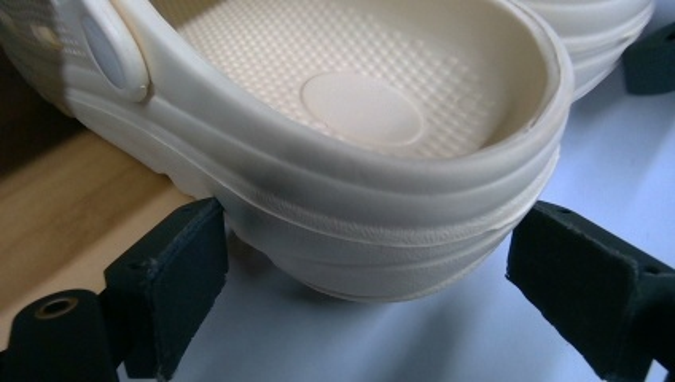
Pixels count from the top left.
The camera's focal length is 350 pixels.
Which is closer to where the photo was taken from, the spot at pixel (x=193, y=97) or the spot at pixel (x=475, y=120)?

the spot at pixel (x=193, y=97)

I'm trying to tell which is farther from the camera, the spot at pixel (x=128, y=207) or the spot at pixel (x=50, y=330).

the spot at pixel (x=128, y=207)

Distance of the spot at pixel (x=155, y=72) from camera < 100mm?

yes

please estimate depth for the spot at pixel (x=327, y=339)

approximately 113mm

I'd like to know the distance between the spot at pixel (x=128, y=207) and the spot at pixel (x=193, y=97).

approximately 80mm

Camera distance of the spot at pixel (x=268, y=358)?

approximately 109mm

